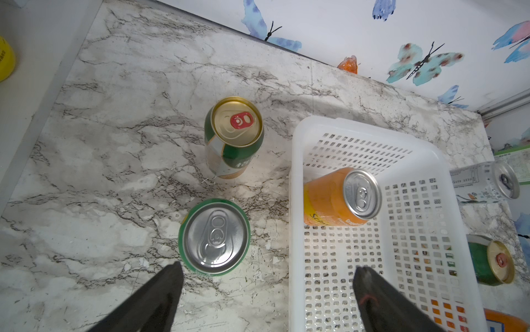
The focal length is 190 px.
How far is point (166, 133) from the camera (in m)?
0.275
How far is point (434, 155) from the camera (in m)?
0.286
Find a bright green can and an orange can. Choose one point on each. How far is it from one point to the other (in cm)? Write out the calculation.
Bright green can: pixel (232, 121), depth ≈ 18.8 cm
Orange can: pixel (343, 195), depth ≈ 19.6 cm
Gap across the image ≈ 13.5 cm
Depth gap = 19.6 − 18.8 = 0.8 cm
Distance = √(gap across the image² + depth gap²) = √(13.5² + 0.8²) = 13.5 cm
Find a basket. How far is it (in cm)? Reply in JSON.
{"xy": [411, 243], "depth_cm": 29.9}
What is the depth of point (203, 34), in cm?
33.6
